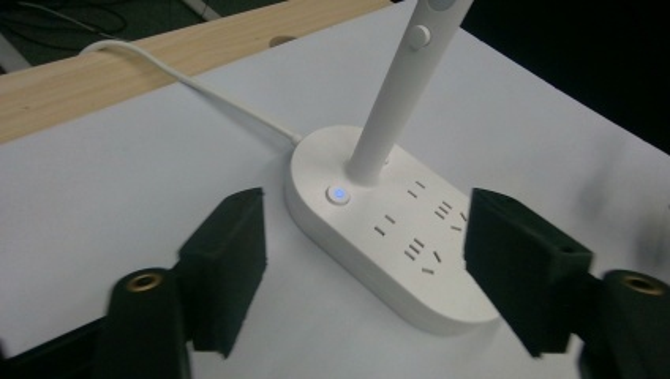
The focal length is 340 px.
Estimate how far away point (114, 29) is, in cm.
138.3
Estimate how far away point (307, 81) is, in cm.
34.3
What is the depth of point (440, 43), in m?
0.156
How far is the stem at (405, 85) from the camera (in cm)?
18.3
